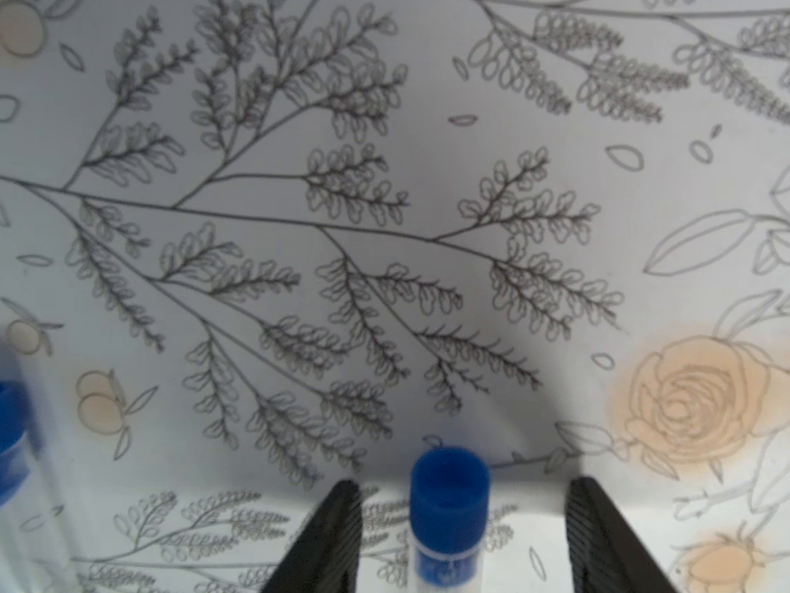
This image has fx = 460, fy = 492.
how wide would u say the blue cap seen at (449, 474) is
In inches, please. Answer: 0.6 inches
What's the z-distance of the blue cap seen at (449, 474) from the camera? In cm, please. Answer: 8.9 centimetres
